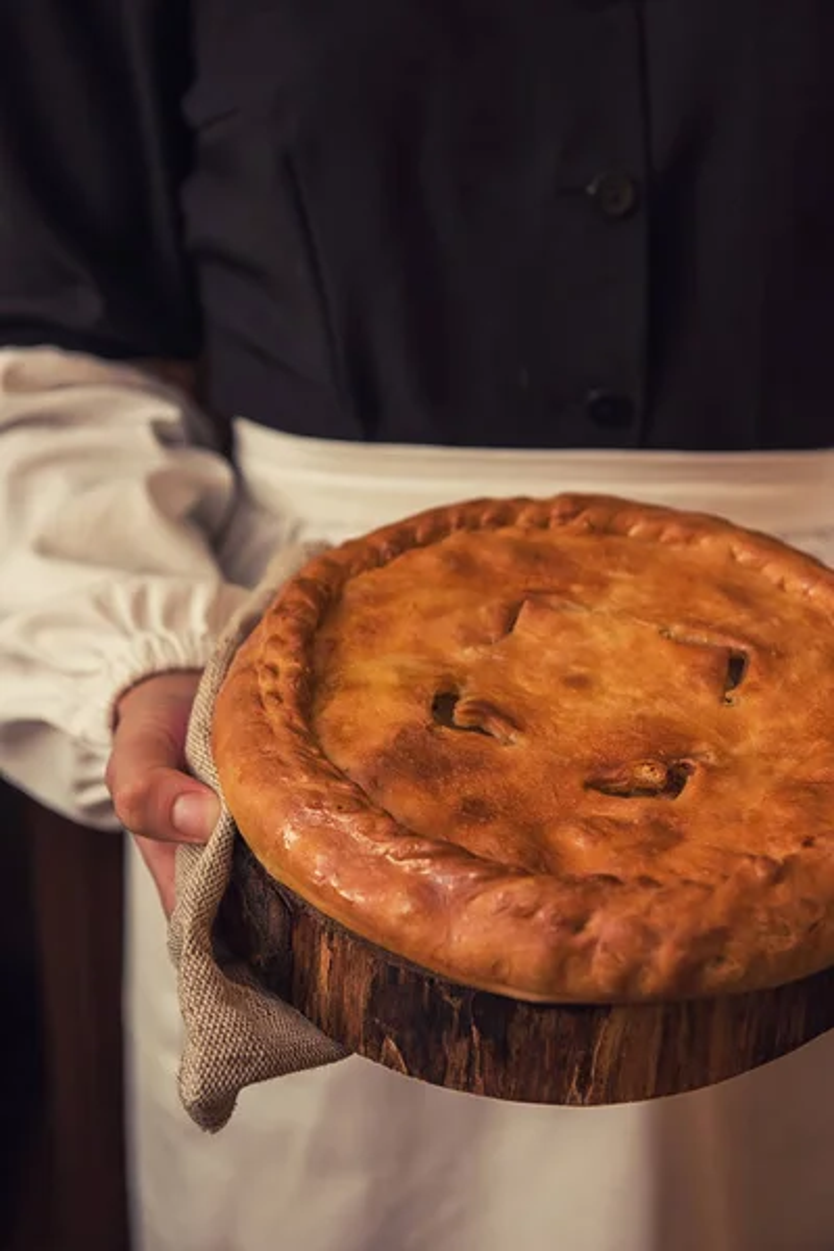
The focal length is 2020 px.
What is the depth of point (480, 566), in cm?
95.4
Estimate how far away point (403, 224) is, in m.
1.102
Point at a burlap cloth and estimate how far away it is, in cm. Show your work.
Location: (199, 947)
Edge pixels: (228, 1118), (270, 568)
Apparent size = √((270 - 228)² + (1118 - 568)²) = 552 px
Actual size ≈ 23.0 cm
Distance from the camera = focal length × actual size / apparent size = 2020 × 23.0 / 552 = 84.2 cm
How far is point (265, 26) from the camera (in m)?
1.097
